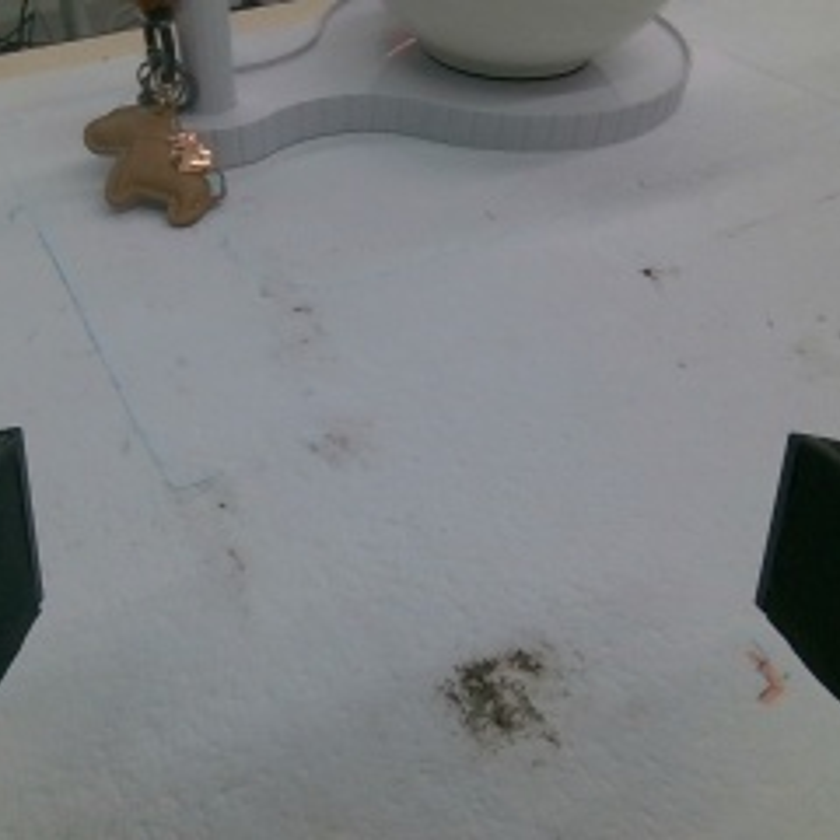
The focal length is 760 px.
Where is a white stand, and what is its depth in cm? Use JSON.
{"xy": [365, 82], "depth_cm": 31.1}
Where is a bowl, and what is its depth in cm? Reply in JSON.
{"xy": [505, 40], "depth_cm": 28.7}
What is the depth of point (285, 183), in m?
0.283
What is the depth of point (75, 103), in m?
0.328
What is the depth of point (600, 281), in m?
0.245
